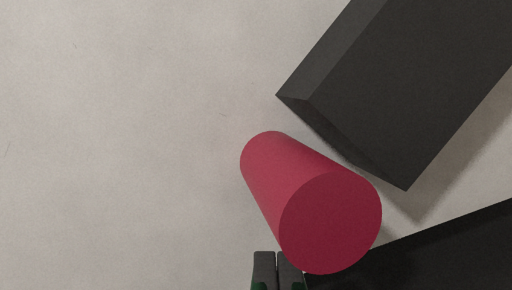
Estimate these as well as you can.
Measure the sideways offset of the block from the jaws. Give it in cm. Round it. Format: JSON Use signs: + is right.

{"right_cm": 4}

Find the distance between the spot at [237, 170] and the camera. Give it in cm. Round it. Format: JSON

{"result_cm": 13}

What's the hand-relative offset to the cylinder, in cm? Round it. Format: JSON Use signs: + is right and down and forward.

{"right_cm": 1, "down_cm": -4, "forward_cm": -2}

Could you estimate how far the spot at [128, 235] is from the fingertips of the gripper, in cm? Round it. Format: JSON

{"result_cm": 7}

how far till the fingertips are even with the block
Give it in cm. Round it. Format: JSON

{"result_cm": 2}

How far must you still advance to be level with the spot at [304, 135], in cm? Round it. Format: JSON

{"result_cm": 5}

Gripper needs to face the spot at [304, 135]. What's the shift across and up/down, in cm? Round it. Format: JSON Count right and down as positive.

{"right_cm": 2, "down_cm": -3}

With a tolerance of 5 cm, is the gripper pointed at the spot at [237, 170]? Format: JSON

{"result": true}

